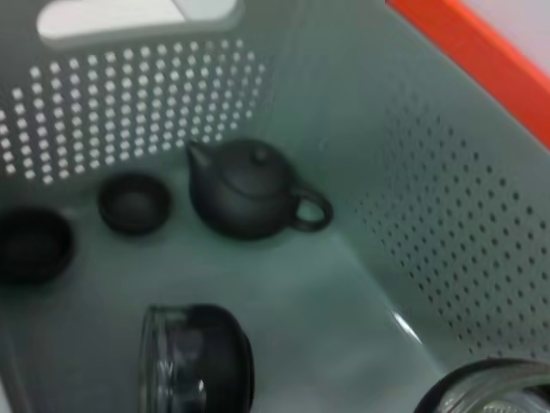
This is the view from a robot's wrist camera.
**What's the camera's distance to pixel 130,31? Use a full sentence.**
The estimated depth of pixel 130,31 from the camera is 0.287 m.

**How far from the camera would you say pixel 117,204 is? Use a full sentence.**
From the lens, pixel 117,204 is about 0.356 m away.

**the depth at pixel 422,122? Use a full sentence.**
From the lens, pixel 422,122 is about 0.311 m away.

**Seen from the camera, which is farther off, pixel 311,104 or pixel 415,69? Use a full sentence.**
Given pixel 311,104 and pixel 415,69, the farther one from the lens is pixel 311,104.

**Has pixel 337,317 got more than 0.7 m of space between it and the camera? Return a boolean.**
false

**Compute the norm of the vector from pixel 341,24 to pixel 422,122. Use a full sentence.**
As the crow flies, pixel 341,24 to pixel 422,122 is 0.080 m.

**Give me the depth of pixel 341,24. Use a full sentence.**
Pixel 341,24 appears at a camera distance of 0.325 m.

